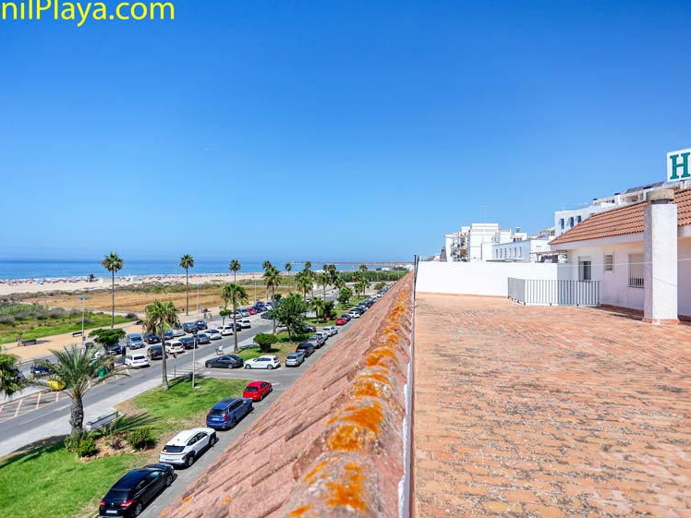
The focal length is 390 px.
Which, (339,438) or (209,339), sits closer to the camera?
(339,438)

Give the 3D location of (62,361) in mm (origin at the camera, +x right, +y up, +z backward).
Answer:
(-15458, -5635, -21964)

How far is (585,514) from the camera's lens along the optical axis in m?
1.89

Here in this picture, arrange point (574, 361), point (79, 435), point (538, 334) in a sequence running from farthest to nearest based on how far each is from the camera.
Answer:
1. point (79, 435)
2. point (538, 334)
3. point (574, 361)

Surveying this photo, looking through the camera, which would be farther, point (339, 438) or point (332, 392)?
point (332, 392)

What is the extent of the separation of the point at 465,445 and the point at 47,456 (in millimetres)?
25184

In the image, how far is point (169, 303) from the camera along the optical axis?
1263 inches

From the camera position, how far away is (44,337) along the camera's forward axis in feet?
167

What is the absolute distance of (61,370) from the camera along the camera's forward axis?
2197 centimetres

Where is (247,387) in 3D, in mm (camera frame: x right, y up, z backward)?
(-7136, -9414, -28672)

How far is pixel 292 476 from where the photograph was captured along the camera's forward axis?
1.38 metres

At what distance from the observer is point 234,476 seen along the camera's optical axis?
6.92 ft

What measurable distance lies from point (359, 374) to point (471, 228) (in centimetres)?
8137

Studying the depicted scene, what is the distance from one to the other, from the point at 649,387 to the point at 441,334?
3491 millimetres

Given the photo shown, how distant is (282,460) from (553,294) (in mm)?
14260

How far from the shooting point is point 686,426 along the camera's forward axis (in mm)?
2940

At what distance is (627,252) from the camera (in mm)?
12222

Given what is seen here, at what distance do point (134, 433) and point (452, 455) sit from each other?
78.2 feet

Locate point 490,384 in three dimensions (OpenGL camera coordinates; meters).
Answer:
(1.56, -1.35, -4.07)

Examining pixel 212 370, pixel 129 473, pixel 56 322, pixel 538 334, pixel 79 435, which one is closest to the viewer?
pixel 538 334

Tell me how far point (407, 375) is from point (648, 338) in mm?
6471

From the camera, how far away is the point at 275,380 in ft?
106

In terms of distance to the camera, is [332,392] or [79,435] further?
[79,435]
